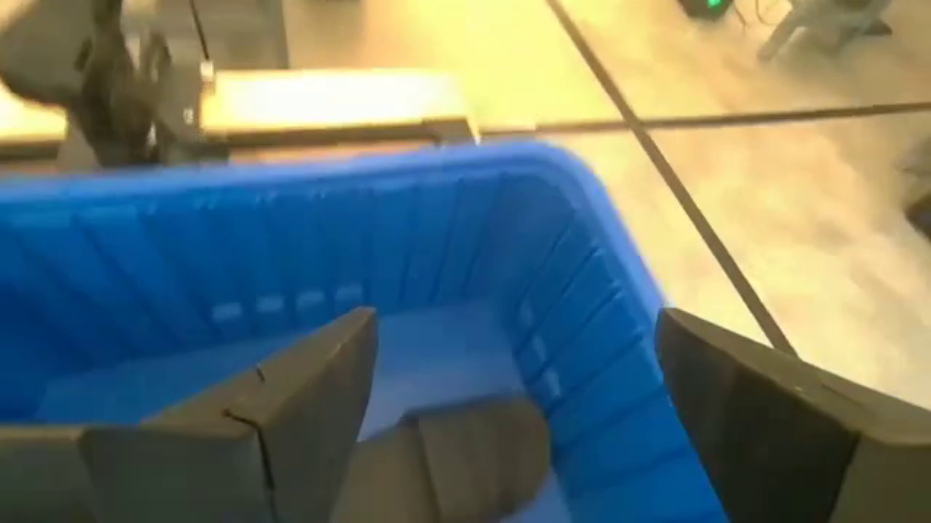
**how far is the hand from the bin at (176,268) at the finger tips
Round it.**
27 cm.

